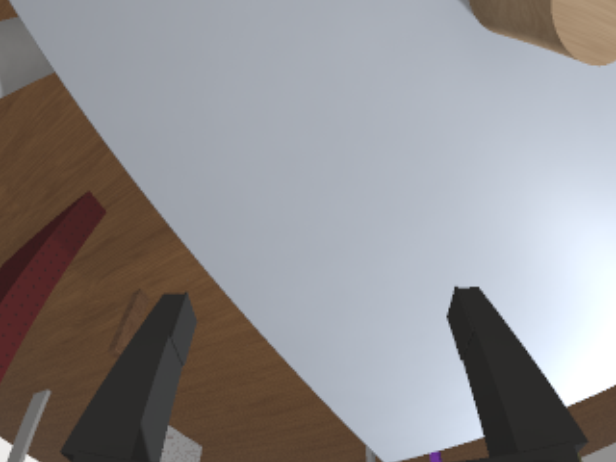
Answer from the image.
<question>The cylinder: left or right of the hand?</question>
<answer>Right.</answer>
<question>How much further along its pointing direction must the tool tip go to reach the level of the cylinder?</question>
<answer>5.1 centimetres.</answer>
<question>State the lateral offset of point column 345, row 310 with respect to the gripper tips.</question>
<answer>2.2 centimetres right.</answer>
<question>How far forward must the end effector still travel before its fingertips draw even with point column 137, row 170?</question>
<answer>13.6 centimetres.</answer>
